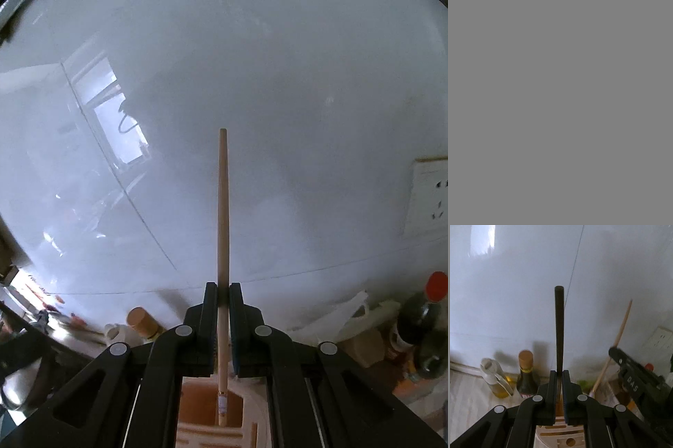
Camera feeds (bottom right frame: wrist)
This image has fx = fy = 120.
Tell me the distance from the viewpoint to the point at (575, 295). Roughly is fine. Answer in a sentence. The point at (575, 295) sits about 20 centimetres away.
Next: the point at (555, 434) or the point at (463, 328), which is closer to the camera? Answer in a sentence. The point at (555, 434) sits closer.
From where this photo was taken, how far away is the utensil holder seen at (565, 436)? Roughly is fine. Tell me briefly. Roughly 16 centimetres from the viewpoint.
